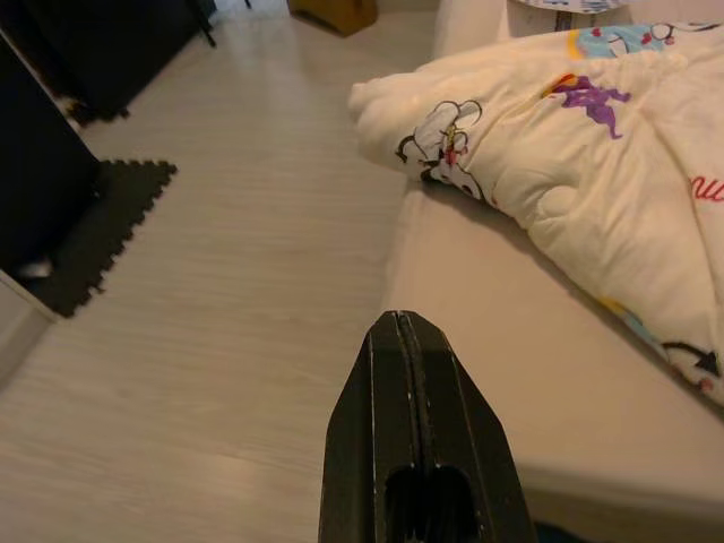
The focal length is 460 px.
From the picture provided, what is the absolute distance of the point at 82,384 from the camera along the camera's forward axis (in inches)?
37.02

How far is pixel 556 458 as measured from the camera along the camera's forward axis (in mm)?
391

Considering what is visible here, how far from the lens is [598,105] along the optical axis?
1.599 feet

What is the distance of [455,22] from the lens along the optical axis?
817 millimetres

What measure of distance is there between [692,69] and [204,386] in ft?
2.968

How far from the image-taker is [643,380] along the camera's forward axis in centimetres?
41.5

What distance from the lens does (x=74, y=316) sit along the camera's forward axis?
41.69 inches

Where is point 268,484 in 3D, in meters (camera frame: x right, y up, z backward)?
(-0.164, -0.372, -0.799)

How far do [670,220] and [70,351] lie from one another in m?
1.097

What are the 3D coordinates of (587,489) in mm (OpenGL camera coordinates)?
(183, -179, -379)

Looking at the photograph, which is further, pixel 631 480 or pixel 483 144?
pixel 483 144

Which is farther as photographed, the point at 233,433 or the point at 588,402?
the point at 233,433

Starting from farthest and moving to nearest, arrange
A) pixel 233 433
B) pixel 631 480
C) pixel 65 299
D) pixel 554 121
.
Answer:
pixel 65 299 > pixel 233 433 > pixel 554 121 > pixel 631 480

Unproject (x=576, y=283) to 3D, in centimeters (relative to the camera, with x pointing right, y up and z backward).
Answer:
(21.5, -1.4, -46.9)

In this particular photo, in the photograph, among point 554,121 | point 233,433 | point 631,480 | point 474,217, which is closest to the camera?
point 631,480

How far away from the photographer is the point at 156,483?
820 mm

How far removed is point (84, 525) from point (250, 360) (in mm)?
385

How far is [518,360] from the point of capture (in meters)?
0.443

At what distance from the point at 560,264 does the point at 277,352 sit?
24.53 inches

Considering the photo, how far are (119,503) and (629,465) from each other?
2.671 feet

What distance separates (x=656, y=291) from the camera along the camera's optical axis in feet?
1.303

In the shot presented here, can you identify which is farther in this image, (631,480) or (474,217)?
(474,217)

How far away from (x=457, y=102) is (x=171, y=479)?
776 mm
